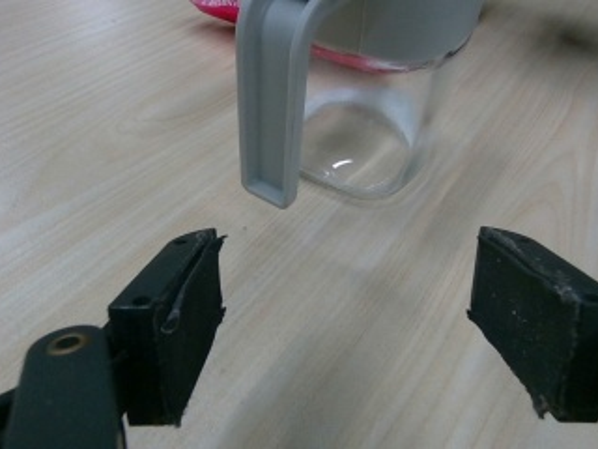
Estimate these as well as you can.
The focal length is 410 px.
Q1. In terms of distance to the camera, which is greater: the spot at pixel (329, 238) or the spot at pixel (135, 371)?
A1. the spot at pixel (329, 238)

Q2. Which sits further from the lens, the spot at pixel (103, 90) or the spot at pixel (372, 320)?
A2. the spot at pixel (103, 90)

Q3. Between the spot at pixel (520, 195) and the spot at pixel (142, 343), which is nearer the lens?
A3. the spot at pixel (142, 343)

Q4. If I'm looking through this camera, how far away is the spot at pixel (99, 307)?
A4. 5.9 in

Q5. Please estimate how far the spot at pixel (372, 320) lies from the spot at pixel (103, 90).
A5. 7.9 in

